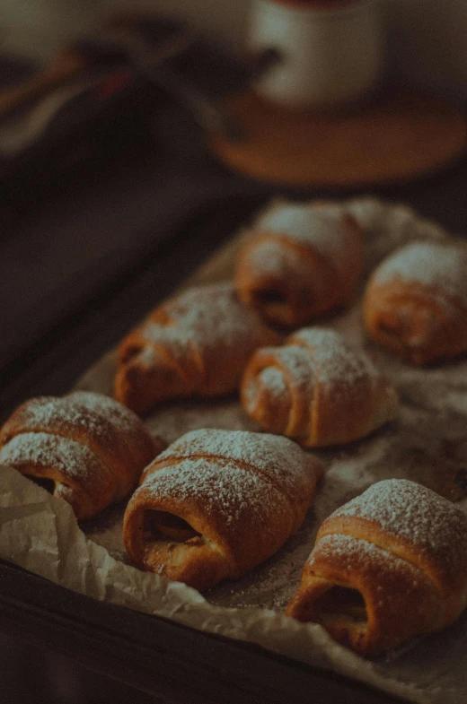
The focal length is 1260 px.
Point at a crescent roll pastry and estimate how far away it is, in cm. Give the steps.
Position in the image: (218, 505)
Edge pixels: (127, 550), (315, 458)
Apparent size = sqrt((315 - 127)^2 + (550 - 458)^2) = 209 px
Physical size ≈ 8.5 cm
Depth = focal length * physical size / apparent size = 1260 * 8.5 / 209 = 51.2 cm
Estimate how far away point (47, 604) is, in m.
0.48
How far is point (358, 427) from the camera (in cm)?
58.0
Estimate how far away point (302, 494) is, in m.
0.53
